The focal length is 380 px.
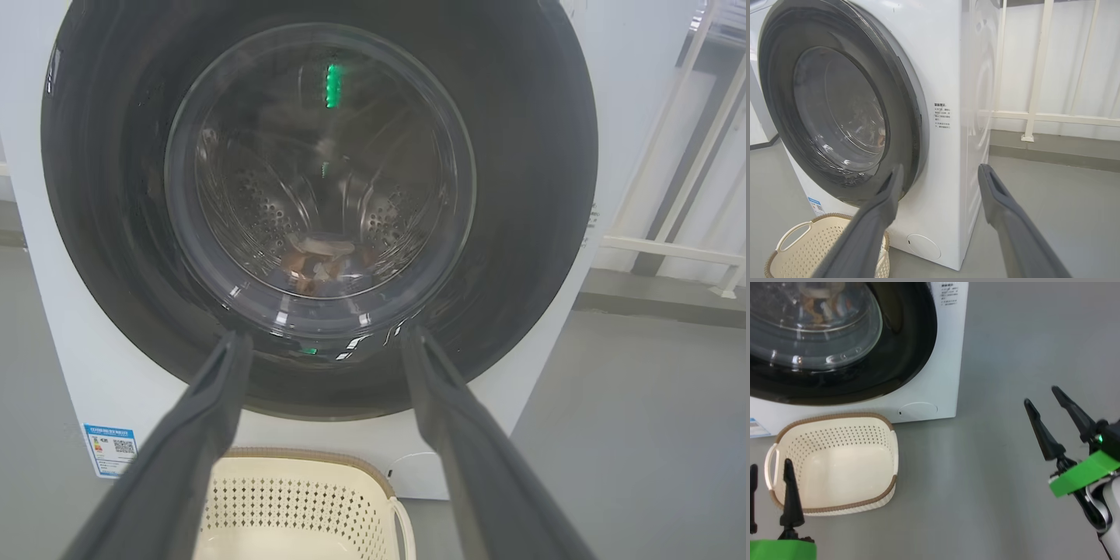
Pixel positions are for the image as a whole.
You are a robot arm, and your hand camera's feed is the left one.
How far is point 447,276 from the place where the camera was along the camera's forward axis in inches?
15.30

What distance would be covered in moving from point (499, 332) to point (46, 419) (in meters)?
0.72

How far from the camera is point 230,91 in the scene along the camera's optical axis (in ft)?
1.04

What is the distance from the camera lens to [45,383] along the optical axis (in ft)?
2.01

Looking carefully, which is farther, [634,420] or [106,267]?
[634,420]

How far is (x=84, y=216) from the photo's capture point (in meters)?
0.29

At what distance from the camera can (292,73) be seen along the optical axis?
1.035 feet

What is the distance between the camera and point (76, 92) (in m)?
0.26

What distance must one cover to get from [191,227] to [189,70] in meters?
0.15

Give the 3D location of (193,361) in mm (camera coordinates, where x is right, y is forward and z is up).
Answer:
(-185, 377, -85)

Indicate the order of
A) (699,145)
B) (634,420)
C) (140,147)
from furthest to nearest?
(699,145)
(634,420)
(140,147)

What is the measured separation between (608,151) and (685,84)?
1146 millimetres

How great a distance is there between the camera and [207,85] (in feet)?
1.00

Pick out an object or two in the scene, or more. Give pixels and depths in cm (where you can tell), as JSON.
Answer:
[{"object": "clothes", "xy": [317, 260]}, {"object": "door", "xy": [523, 195], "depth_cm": 34.0}]

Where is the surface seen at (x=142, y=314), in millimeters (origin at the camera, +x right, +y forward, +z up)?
(-226, 350, -34)

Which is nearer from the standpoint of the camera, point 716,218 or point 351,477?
point 351,477

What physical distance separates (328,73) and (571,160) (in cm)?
21.8

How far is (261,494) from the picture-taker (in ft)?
1.59
